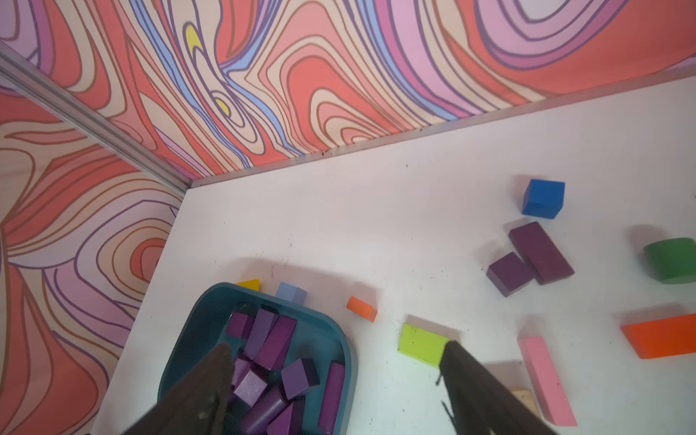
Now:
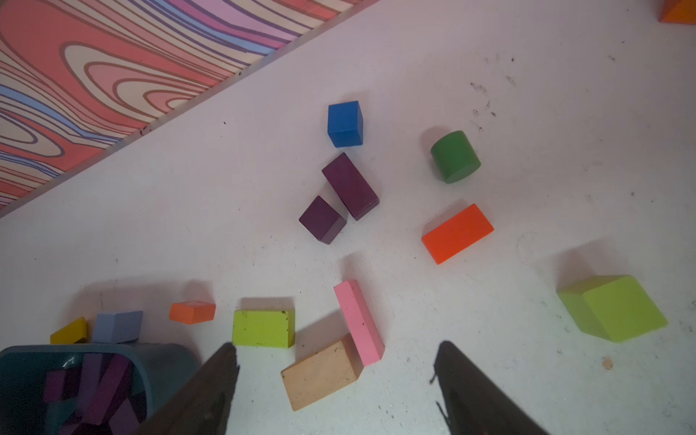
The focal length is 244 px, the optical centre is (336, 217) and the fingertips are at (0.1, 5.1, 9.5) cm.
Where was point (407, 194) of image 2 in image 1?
[605, 279]
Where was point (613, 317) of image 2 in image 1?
out of view
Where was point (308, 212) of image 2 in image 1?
[499, 263]
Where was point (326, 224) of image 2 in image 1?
[519, 279]
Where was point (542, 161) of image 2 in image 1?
out of view
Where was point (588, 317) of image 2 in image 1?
out of view
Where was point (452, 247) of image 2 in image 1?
[663, 348]
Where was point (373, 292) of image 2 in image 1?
[554, 358]
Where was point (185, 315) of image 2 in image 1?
[363, 310]
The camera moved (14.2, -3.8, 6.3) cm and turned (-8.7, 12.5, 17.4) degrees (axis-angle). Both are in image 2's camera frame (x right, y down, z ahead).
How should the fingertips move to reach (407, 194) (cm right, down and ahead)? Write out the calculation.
In image 1: (605, 279)
Lens distortion: small
With the camera's turn undone = (605, 279) rotated by (8.7, -12.5, -17.4) degrees = (508, 173)
Shift in x = 508 - 407 = 101 px
Pixels from centre = 508 - 336 = 172 px
Depth = (focal length * move right - pixels from centre * move ahead) / shift = (244 * 14.2 - 172 * 6.3) / 101 = (3464.8 - 1083.6) / 101 = 2381.2 / 101 = 23.6 cm
Right of the camera ~ 6.9 cm
Down from the camera ~ -2.0 cm
Offset = (right, down, depth) - fingertips = (6.9, -2.0, 23.6) - (0.1, 5.1, 9.5) = (6.8, -7.1, 14.1) cm
Between the fingers? no
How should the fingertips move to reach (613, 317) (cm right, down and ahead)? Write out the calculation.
In image 1: out of view, so can't triangulate
Depth by eye ~ 15.1 cm
Right of the camera ~ 17.2 cm
Down from the camera ~ 5.8 cm
Offset = (right, down, depth) - fingertips = (17.2, 5.8, 15.1) - (0.1, 5.1, 9.5) = (17.1, 0.7, 5.6) cm
Between the fingers? no
